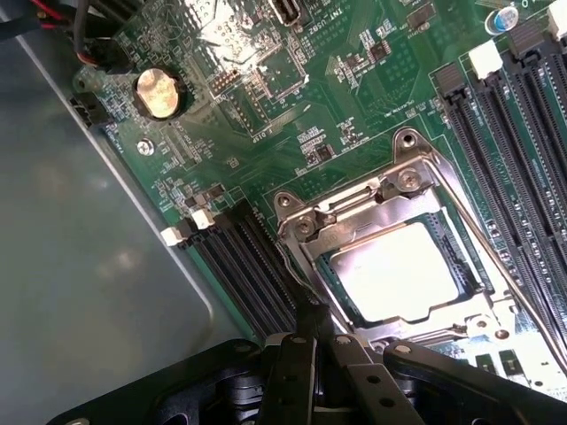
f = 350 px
> Determine whether the board at (266, 106) is positioned at a distance of less than 20cm from the camera.
yes
> Could you estimate how far the spot at (475, 381) is from the camera? Round it. Reply in plain English.
The depth is 8cm.
> how far is the spot at (202, 46) from the board at (266, 106) in real life
Round it. Reply in plain English.
approx 3cm
> Which is the far one, the spot at (407, 338) or the spot at (389, 65)? Reply in plain English.
The spot at (407, 338) is the more distant one.
